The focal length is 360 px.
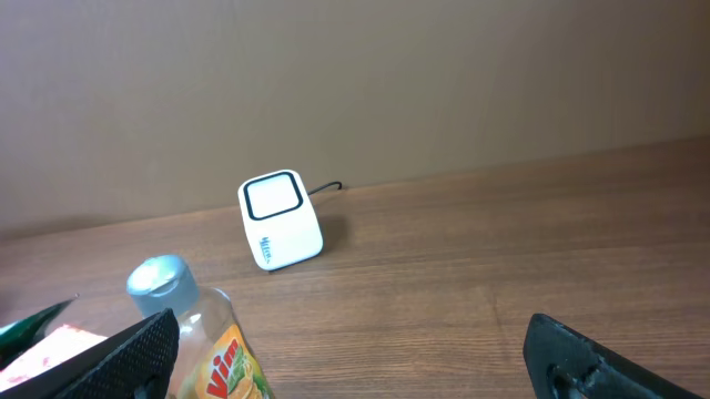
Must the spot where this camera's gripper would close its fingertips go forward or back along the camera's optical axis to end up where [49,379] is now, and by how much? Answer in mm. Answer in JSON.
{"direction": "back", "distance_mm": 35}

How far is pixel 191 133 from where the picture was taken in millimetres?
628

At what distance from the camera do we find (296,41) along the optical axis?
543 millimetres

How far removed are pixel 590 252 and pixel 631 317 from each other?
0.09 m

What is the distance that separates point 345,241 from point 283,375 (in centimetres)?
21.1

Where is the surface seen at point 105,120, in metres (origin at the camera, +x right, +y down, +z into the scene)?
(-0.434, -0.139, 0.630)

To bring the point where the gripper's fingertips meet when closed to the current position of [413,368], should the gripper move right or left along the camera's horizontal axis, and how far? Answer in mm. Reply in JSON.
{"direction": "right", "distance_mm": 51}

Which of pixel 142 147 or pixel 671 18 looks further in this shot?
pixel 142 147

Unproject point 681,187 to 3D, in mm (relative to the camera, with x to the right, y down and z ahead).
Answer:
(416, -13, 449)

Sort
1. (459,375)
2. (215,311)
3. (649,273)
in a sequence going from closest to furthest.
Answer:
(215,311), (459,375), (649,273)

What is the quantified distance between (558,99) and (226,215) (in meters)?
0.58

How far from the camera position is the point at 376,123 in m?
0.59

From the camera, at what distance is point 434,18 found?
512 mm

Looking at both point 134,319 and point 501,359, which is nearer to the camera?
point 501,359

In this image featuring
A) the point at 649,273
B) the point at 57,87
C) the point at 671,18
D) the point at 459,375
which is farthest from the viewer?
the point at 57,87

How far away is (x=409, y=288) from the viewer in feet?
1.25

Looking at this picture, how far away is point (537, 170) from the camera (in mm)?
569

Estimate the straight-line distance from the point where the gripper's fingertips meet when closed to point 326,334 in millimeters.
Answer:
271

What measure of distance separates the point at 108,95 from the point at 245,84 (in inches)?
9.71

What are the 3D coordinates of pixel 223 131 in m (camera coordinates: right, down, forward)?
(-0.221, -0.116, 0.621)

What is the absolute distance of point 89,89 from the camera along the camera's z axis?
1.991 ft

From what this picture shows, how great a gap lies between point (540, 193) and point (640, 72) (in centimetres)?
23.7

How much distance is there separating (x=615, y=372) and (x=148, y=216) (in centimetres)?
80.1

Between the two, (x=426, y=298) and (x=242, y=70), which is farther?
(x=242, y=70)

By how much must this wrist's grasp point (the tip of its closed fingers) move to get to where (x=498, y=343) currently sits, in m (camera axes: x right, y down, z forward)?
(0.123, 0.086, 0.205)

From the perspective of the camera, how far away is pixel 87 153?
66.5cm

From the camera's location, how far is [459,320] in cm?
32.9
